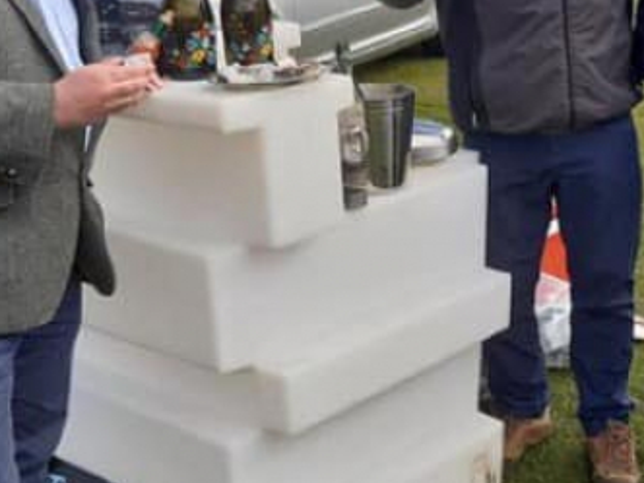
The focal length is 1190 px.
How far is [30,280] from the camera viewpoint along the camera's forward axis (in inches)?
82.9

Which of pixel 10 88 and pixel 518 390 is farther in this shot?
pixel 518 390

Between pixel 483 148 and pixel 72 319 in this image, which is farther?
pixel 483 148

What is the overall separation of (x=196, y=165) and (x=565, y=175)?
3.50ft

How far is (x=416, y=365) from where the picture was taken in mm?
2798

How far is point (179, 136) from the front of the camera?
98.5 inches

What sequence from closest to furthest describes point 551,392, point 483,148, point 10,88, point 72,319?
point 10,88 < point 72,319 < point 483,148 < point 551,392

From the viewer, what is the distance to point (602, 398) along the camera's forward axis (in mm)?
3263

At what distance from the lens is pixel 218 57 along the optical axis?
241 centimetres

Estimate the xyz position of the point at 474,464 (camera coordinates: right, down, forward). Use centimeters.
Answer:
(39, 57, 304)

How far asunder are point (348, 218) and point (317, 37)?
5035 millimetres

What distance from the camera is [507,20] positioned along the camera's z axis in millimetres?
2951

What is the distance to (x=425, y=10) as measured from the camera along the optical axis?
351 inches

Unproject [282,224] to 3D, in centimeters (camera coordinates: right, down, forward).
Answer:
(-7, -4, 238)

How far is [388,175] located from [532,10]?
1.93 feet

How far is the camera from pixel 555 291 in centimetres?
412

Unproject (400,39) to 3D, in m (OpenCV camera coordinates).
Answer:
(0.58, -1.48, 8.69)

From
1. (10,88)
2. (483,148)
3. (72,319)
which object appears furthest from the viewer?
(483,148)

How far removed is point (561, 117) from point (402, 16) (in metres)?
5.76

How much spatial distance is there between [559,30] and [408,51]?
6.99 metres

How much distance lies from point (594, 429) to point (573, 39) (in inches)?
43.7

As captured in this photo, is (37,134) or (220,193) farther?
(220,193)

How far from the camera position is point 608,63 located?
2.96 metres
